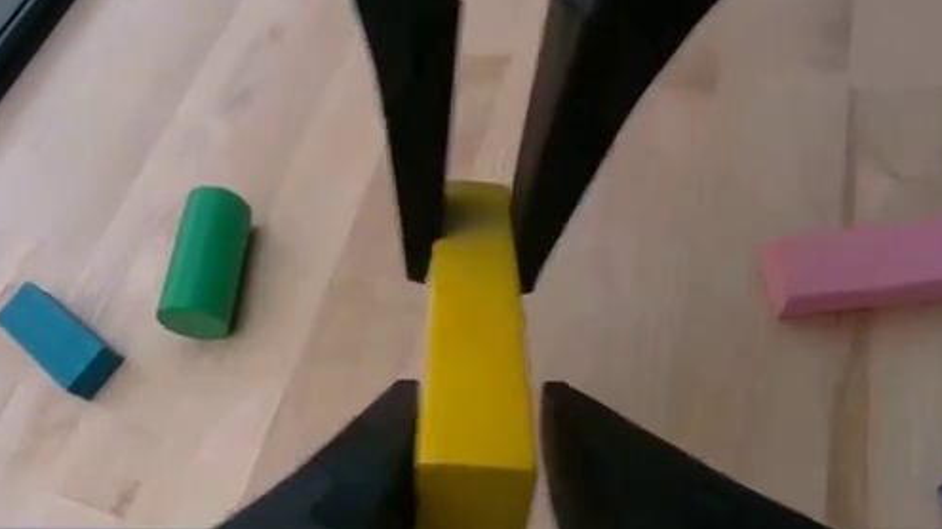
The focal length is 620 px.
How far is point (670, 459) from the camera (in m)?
0.07
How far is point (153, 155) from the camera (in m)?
0.34
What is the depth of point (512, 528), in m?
0.08
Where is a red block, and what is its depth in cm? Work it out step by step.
Position in the image: (883, 265)
Edges: (892, 225), (903, 303)
Size in pixels = sqrt((903 - 892)**2 + (303 - 225)**2) = 79 px
True size ~ 2.5 cm
Distance from the camera = focal length * true size / size in pixels = 620 * 2.5 / 79 = 19.6 cm
